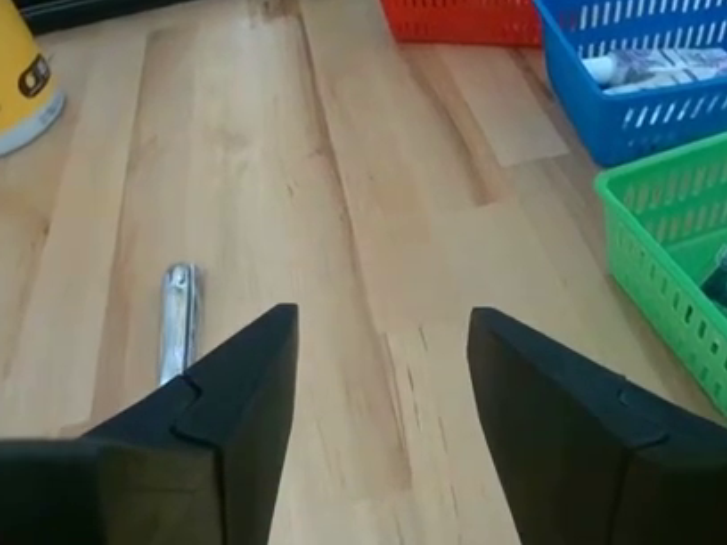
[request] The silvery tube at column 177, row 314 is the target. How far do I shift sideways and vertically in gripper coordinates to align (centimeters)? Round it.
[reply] left 9 cm, down 9 cm
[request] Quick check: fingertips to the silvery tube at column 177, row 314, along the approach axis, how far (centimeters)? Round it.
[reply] approximately 16 cm
